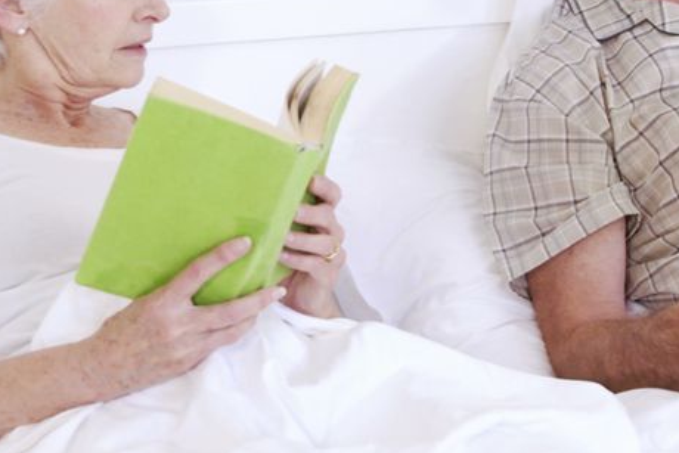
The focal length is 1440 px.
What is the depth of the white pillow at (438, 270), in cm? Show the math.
Endpoints: (343, 137), (549, 375)
Physical size ~ 36.7 cm
Apparent size = sqrt((549 - 343)**2 + (375 - 137)**2) = 315 px
Depth = focal length * physical size / apparent size = 1440 * 36.7 / 315 = 167.8 cm
